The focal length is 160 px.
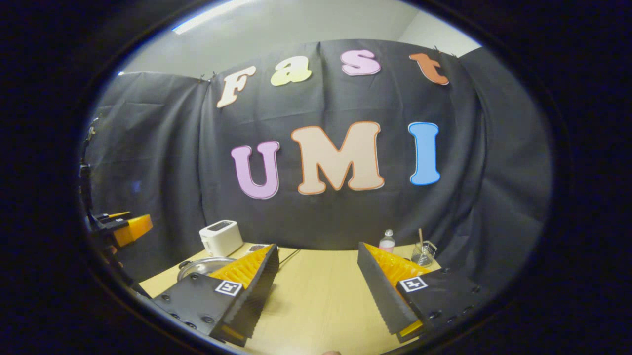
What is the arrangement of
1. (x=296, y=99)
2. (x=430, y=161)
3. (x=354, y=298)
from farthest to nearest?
(x=296, y=99) > (x=430, y=161) > (x=354, y=298)

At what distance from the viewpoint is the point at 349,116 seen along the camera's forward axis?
0.65m

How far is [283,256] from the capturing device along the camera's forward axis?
67.1cm

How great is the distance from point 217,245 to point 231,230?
0.14 m

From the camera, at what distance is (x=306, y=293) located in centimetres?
41.9

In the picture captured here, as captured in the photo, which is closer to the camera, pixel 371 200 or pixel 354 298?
pixel 354 298

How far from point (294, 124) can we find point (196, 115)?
2.608 ft

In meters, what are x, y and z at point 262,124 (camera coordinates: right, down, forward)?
(-0.279, -0.332, 0.739)

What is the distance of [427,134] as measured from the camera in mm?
588

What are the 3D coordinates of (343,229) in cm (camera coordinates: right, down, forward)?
(12.6, 24.9, 69.7)

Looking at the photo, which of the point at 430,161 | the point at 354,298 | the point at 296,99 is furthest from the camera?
the point at 296,99

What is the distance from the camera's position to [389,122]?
0.62 m

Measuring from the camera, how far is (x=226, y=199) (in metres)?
0.80

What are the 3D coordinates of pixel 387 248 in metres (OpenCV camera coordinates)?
(0.262, 0.281, 0.496)

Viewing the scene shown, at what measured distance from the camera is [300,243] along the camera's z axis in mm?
740

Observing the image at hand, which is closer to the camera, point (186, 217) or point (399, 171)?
point (399, 171)

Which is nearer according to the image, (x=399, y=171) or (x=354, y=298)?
(x=354, y=298)

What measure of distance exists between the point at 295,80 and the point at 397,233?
1037 millimetres

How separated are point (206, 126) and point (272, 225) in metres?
0.84

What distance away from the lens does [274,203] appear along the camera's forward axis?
0.75 meters

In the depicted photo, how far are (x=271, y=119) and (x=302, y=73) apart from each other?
0.36 m

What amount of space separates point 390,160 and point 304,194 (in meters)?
0.42

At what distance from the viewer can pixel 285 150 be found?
724 millimetres
